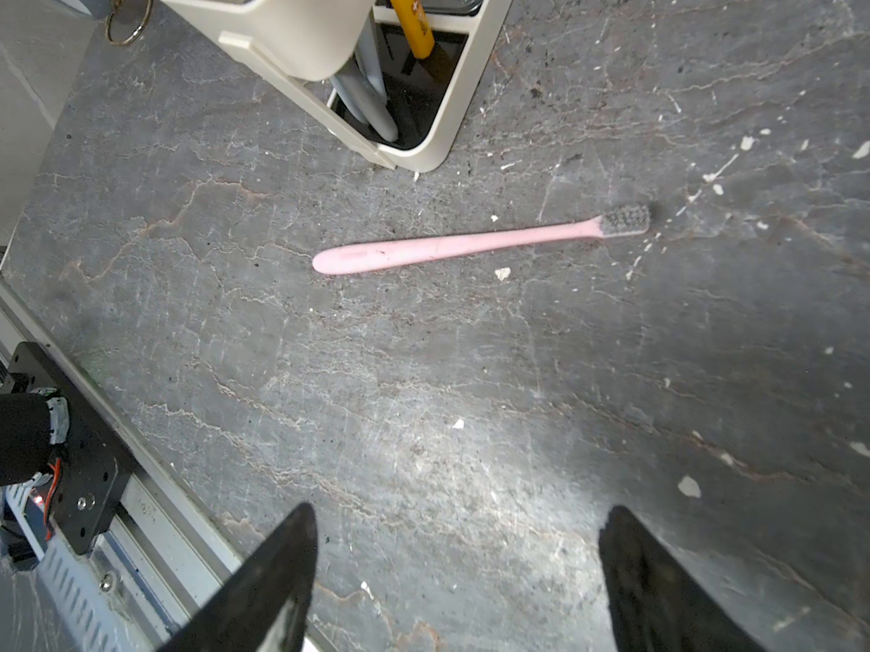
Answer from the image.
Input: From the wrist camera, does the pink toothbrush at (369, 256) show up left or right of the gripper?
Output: Left.
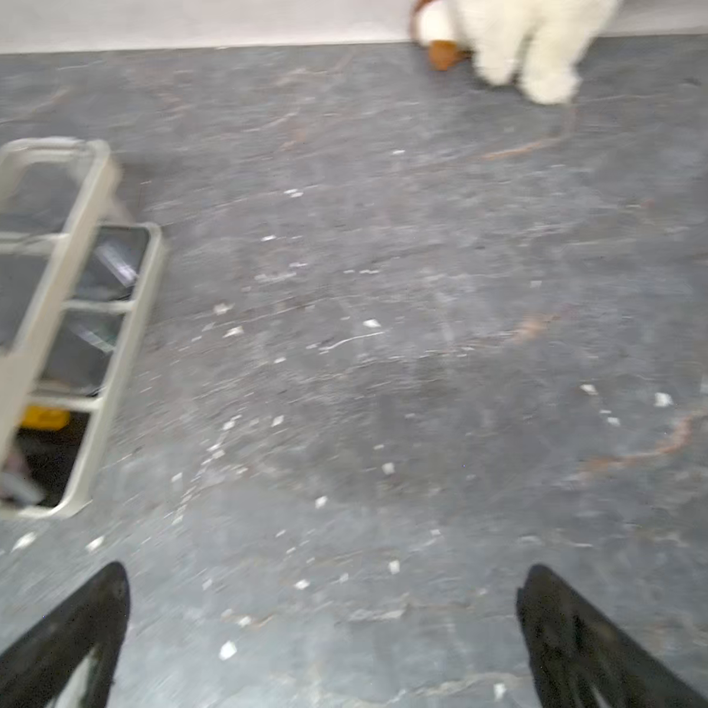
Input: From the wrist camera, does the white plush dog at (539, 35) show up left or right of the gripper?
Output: Right.
